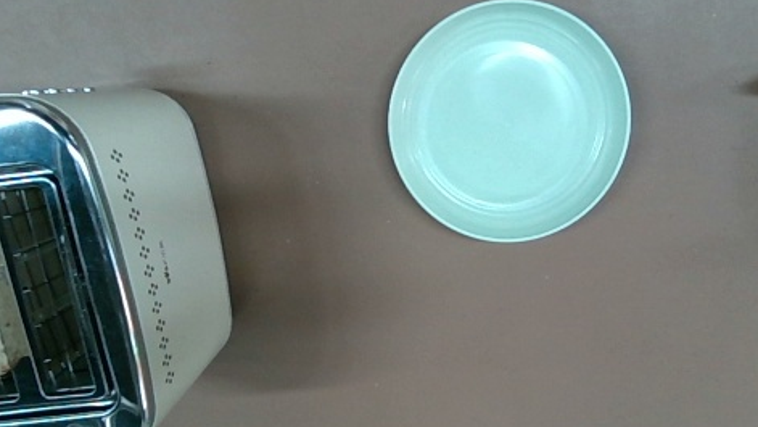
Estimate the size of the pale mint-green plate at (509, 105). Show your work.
True span ≈ 20.1 cm
Edge pixels: (388, 120), (630, 120)
Span in the image = 630 − 388 = 242 px
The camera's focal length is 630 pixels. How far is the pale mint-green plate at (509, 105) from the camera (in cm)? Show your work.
Depth = focal length × true span / span in the image = 630 × 20.1 / 242 = 52.3 cm
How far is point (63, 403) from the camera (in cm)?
41.0
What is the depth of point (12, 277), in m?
0.39
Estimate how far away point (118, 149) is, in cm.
40.7
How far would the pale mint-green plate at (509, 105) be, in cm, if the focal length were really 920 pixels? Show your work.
Depth = focal length × true span / span in the image = 920 × 20.1 / 242 = 76.4 cm
